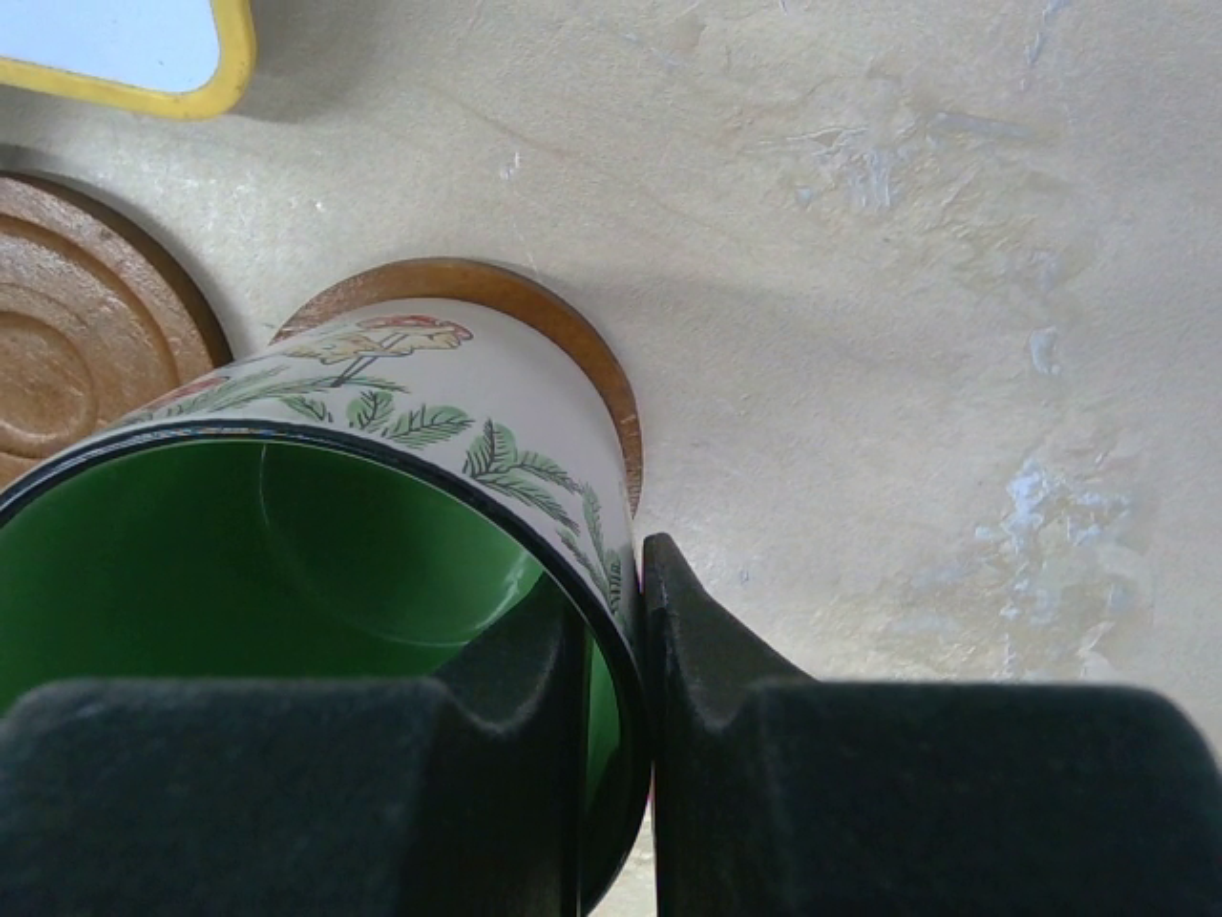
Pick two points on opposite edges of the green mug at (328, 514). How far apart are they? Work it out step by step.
Physical size ≈ 7.3 cm
Endpoints: (95, 436), (633, 617)
Size in the image = √((633 - 95)² + (617 - 436)²) = 568 px
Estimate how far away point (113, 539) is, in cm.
12.2
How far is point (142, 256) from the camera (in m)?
0.185
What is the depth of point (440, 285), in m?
0.194
